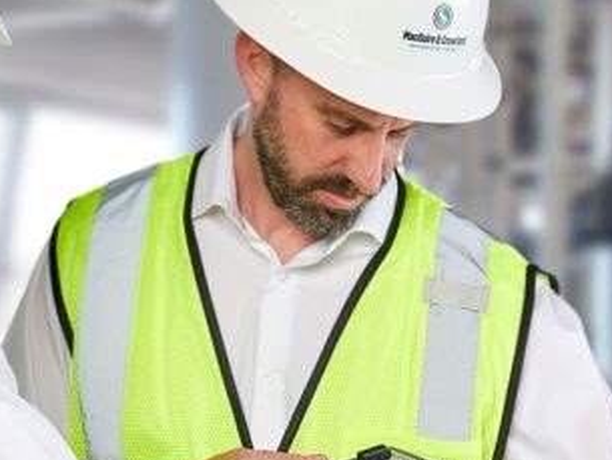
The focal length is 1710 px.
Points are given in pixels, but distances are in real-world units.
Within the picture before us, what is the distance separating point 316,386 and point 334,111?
0.83ft

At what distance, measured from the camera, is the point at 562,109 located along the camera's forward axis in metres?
4.67

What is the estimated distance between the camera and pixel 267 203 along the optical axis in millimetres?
1583

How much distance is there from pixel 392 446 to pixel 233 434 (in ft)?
0.44

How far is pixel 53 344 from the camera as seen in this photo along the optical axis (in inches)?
61.3

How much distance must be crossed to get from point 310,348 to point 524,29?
524 cm

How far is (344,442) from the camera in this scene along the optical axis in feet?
4.71

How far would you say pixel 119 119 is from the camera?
13.9 feet

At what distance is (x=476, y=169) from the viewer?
15.1 feet

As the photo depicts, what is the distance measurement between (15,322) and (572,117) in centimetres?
681

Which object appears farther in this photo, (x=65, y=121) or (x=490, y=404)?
(x=65, y=121)

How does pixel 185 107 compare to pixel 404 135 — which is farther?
pixel 185 107

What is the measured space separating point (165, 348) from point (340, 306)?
16cm

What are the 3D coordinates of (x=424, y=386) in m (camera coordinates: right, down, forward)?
(0.10, 0.13, 1.45)

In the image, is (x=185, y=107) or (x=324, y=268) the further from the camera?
(x=185, y=107)

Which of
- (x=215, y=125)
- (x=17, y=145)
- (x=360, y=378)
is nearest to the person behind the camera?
(x=360, y=378)

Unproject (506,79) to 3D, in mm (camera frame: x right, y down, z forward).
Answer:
(564, -426, 5029)

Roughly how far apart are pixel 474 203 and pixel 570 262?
46 centimetres

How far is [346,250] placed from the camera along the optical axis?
5.01ft

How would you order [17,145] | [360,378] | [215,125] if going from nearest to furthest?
[360,378], [215,125], [17,145]

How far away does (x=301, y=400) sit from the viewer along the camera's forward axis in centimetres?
144

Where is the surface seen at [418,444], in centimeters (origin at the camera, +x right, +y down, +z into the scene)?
(9, 18, 144)

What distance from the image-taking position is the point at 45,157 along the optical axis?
3.87m
